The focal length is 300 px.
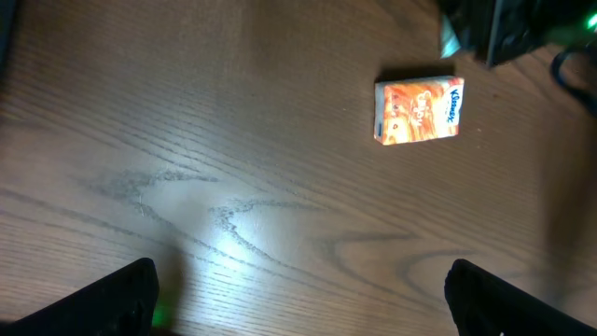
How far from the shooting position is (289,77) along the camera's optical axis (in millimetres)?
262

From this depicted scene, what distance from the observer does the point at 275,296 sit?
32.9cm

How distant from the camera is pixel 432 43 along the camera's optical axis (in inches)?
10.70

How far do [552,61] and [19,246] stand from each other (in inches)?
20.93

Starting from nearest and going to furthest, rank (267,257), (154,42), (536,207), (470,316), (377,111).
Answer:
(470,316) < (154,42) < (377,111) < (267,257) < (536,207)

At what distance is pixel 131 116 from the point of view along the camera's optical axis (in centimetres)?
25.1

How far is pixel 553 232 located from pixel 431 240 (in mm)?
162

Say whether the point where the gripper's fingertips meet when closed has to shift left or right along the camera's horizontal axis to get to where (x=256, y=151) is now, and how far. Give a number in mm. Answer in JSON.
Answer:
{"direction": "left", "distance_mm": 40}

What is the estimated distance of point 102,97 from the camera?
243 millimetres

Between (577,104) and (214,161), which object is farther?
(577,104)

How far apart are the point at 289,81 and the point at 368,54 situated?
74 mm

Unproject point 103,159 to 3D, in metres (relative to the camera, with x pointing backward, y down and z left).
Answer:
(-0.258, -0.008, 0.170)

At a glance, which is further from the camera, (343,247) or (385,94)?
(343,247)

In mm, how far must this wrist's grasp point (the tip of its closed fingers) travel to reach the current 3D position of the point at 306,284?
253

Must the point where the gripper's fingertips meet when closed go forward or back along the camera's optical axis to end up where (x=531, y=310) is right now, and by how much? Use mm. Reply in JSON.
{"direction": "back", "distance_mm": 33}

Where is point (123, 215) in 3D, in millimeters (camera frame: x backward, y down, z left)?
(-276, 43, 162)

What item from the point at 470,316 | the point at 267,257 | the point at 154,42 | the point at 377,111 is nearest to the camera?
the point at 470,316

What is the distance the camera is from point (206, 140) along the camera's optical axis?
0.27m

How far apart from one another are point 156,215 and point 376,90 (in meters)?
0.23

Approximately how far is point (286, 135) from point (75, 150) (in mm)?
180

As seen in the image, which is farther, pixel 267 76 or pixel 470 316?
pixel 267 76

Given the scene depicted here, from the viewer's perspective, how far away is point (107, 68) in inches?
9.36

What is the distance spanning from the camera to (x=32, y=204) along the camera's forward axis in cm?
26.0

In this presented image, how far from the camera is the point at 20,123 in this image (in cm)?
24.0

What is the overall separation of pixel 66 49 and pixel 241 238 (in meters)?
0.21

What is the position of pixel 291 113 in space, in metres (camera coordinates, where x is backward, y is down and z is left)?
(-0.271, -0.049, 0.008)

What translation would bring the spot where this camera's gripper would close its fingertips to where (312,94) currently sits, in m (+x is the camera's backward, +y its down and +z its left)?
(-0.174, -0.099, -0.012)
